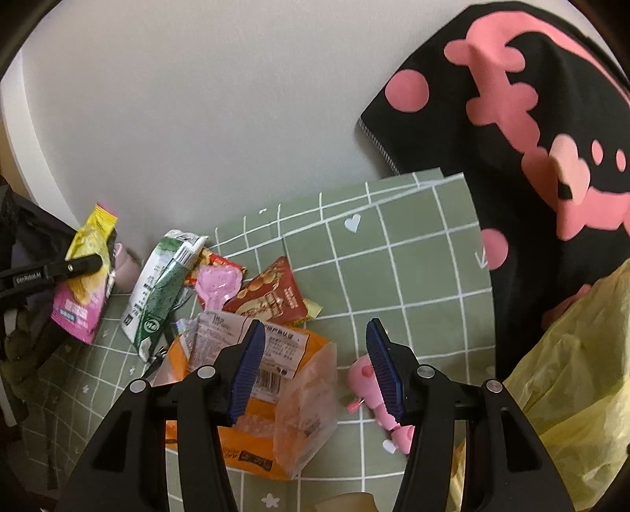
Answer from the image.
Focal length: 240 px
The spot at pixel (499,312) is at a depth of 17 centimetres.
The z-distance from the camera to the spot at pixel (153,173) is 24 centimetres.
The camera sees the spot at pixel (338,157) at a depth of 24 centimetres.
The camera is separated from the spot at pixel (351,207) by 22 centimetres.
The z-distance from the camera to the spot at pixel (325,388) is 15 centimetres.
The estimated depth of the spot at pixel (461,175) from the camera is 14 centimetres.
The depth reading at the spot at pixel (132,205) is 28 centimetres.
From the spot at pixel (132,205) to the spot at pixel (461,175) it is 40 centimetres.
